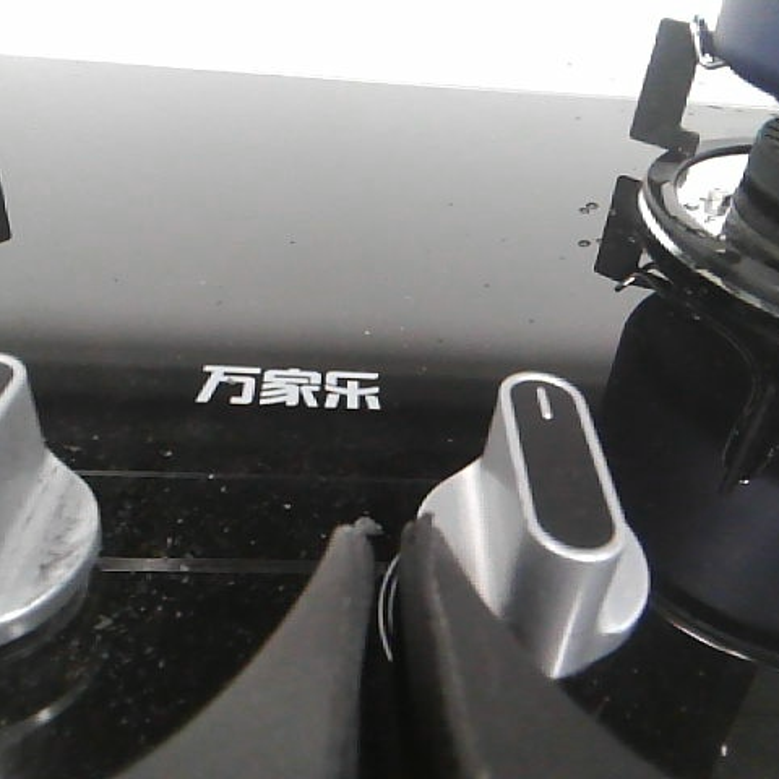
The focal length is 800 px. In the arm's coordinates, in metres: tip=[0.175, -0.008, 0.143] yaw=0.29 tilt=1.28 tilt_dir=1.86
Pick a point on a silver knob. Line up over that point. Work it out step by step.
Silver knob: at (550, 520)
Spot straight below the gripper: (378, 716)
Error right in the picture ≈ 0.026 m
Error up in the picture ≈ 0.009 m
Picture right, in the arm's axes = (cos(yaw), sin(yaw)) = (cos(0.29), sin(0.29)) = (0.958, 0.286)
Picture up, in the arm's axes = (-sin(yaw), cos(yaw)) = (-0.286, 0.958)
Move = error right × picture right + error up × picture up = 0.026 × (0.958, 0.286) + 0.009 × (-0.286, 0.958) = (0.022, 0.016) m
New position = tip + move = (0.175, -0.008) + (0.022, 0.016) = (0.197, 0.008) m
Distance to move = √(0.022² + 0.016²) = 0.027 m
Lined up before the move (within 0.02 m)? 0.027 ≥ 0.02, so no
